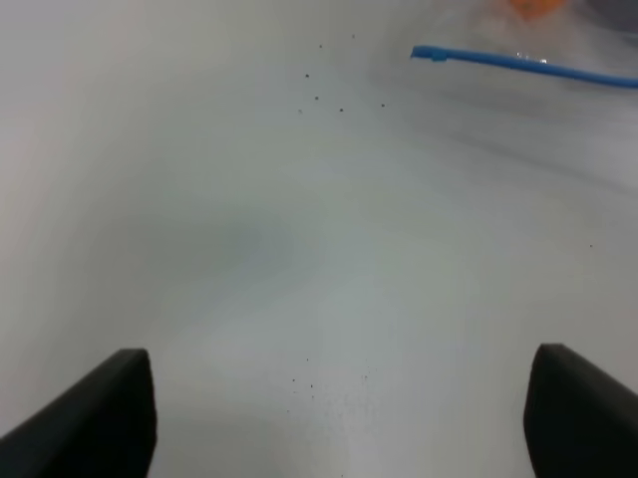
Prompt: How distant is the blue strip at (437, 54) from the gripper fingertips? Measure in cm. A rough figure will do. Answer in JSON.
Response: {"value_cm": 45}

